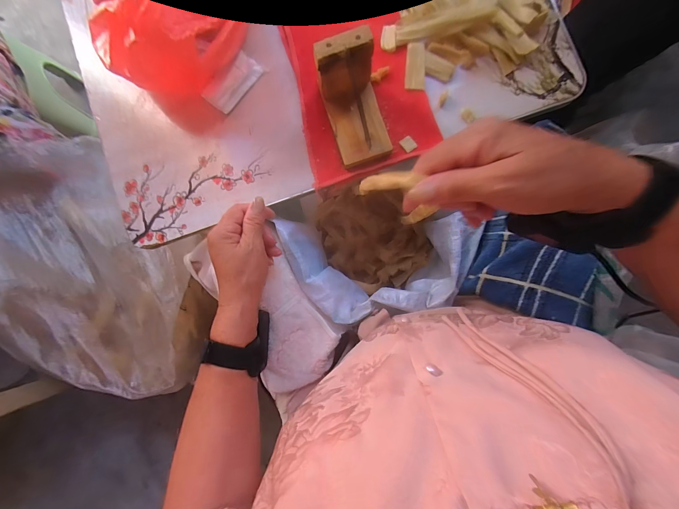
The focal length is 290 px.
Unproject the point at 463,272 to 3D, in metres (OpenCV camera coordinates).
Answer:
(0.183, 0.027, 0.435)

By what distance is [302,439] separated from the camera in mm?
201

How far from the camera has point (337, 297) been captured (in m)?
0.410

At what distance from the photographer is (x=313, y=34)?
37.5cm

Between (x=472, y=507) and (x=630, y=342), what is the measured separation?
0.964m

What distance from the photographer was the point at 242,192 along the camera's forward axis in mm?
373

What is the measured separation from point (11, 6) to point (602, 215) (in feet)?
5.702

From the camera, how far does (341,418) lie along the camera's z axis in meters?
0.200

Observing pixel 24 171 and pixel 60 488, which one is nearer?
pixel 24 171

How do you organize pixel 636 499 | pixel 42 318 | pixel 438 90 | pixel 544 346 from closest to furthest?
pixel 636 499 < pixel 544 346 < pixel 438 90 < pixel 42 318

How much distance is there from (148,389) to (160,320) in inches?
6.57

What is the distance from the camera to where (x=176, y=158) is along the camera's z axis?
381mm

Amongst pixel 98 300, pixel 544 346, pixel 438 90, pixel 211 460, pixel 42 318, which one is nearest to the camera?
pixel 544 346

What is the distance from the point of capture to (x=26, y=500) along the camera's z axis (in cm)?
84.4

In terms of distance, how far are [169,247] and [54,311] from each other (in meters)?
0.201

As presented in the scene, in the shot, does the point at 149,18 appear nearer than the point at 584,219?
No

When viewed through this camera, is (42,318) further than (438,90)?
Yes

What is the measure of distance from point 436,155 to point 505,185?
0.050 m

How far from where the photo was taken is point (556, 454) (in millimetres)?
152

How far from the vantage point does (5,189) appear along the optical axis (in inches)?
20.03

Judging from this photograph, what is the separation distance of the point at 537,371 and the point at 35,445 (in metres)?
1.246

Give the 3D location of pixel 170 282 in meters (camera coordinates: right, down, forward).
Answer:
(-0.301, 0.049, 0.524)

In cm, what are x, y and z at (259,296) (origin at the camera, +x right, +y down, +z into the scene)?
(-8.6, 4.5, 31.4)
